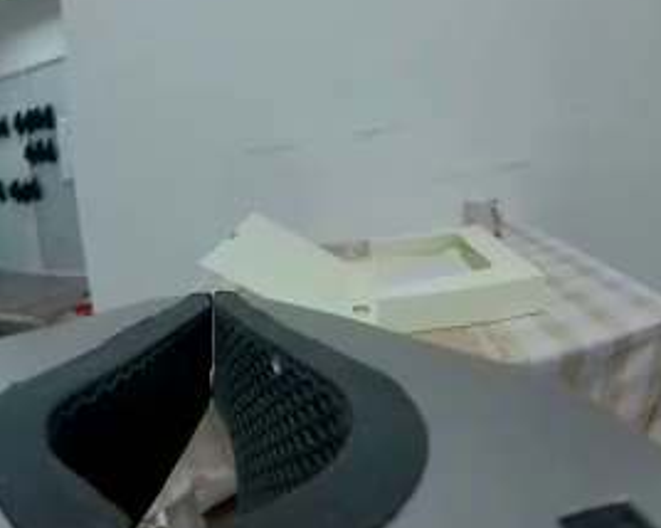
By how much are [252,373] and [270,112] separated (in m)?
0.98

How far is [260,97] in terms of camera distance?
3.121ft

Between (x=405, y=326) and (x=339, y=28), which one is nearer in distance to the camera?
(x=405, y=326)

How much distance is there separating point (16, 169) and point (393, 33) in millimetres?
4070

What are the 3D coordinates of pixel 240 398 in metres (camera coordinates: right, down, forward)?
(-0.023, 0.038, 0.107)

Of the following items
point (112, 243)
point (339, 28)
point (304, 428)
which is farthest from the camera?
point (112, 243)

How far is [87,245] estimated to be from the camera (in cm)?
113.4

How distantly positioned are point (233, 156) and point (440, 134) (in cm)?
56.7

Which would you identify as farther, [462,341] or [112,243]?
[112,243]

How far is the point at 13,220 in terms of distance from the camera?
316.3cm

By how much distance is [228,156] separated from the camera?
39.63 inches

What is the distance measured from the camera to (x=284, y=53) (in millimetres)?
910

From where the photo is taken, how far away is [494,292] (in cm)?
55.1

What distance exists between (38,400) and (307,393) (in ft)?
0.18

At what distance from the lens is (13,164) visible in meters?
2.96

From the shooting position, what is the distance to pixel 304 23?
881 mm

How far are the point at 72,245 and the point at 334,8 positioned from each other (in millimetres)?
3515

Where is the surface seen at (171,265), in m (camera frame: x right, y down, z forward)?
(-0.482, 0.025, 1.121)

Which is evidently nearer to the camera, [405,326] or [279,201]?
[405,326]

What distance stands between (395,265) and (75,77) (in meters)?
1.17

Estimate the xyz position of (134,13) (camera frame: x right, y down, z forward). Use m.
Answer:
(-0.600, -0.773, 0.879)

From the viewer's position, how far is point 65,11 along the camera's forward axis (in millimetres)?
877

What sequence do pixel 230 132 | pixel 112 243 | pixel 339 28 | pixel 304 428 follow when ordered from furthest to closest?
pixel 112 243 > pixel 230 132 > pixel 339 28 > pixel 304 428
